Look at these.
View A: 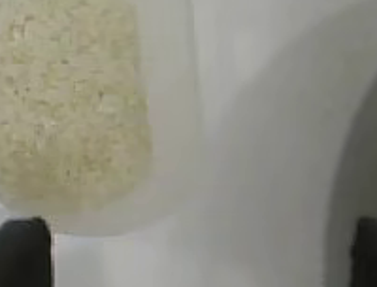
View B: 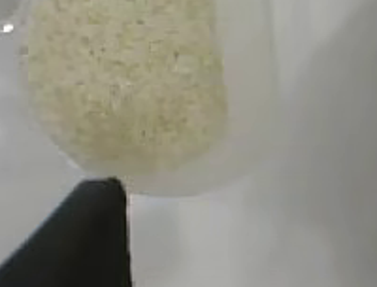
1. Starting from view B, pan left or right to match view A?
right
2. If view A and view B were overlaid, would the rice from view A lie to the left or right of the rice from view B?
left
